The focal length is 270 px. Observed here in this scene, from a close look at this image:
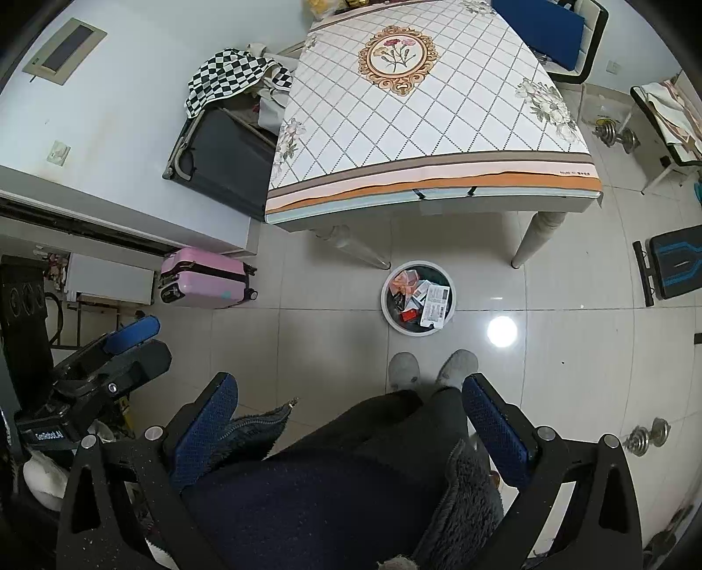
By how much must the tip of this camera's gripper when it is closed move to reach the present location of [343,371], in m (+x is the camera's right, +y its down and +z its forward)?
(-0.024, 0.296, 1.043)

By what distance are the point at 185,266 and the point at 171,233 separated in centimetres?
20.7

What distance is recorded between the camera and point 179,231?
1.070m

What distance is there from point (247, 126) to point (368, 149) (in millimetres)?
966

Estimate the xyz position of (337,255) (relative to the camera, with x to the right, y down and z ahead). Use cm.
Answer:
(-5.1, -19.1, 125.5)

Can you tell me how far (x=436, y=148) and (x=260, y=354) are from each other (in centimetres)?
127.6

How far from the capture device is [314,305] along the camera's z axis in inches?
50.06

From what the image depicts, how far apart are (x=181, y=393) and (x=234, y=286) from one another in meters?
1.078

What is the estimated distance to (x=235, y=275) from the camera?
1.315m

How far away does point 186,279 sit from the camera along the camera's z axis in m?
1.035

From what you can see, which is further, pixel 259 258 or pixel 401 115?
pixel 259 258

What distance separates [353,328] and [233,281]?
65.8 cm

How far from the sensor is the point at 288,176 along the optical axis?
21.04 inches

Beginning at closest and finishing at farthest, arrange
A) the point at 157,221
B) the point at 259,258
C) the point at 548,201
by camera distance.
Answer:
1. the point at 548,201
2. the point at 157,221
3. the point at 259,258

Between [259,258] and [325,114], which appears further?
[259,258]

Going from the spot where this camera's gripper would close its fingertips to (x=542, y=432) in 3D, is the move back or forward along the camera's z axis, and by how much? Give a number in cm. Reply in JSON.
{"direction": "back", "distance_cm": 6.5}

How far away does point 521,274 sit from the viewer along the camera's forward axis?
0.921 metres

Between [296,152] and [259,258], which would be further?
[259,258]

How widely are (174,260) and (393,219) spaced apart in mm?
1044

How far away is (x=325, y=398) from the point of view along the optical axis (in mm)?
1189

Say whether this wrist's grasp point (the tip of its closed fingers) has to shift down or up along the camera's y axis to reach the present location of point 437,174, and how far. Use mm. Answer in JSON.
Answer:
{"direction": "up", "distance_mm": 241}

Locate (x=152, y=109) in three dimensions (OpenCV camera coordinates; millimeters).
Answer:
(-855, -817, 721)

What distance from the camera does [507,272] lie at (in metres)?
0.946

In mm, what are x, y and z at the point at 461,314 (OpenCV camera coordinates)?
(448, 70, 1005)

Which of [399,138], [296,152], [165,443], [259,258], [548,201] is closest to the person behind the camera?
[165,443]

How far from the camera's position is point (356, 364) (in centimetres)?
115.4

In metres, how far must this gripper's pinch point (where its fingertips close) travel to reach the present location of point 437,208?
0.400
